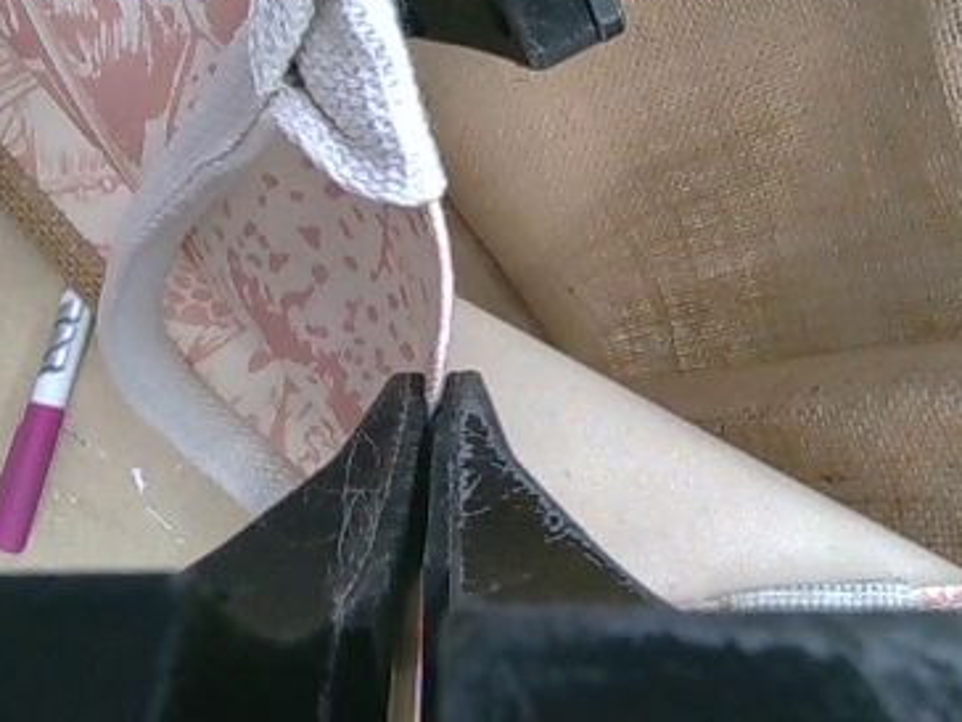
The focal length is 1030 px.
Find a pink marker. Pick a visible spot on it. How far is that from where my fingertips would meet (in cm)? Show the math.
Where the fingertips would meet: at (437, 396), depth ≈ 14.8 cm
Pink marker: at (33, 432), depth ≈ 30.3 cm
Forward = object depth - fingertip depth = 30.3 - 14.8 = 15.5 cm
Right of the fingertips ≈ -12.9 cm
Down from the fingertips ≈ 3.7 cm
Total distance = sqrt(forward^2 + right^2 + down^2) = sqrt(15.5^2 + (-12.9)^2 + 3.7^2) = 20.5 cm
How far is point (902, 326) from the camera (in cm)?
30.5
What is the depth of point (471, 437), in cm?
11.5
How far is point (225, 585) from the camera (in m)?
0.074
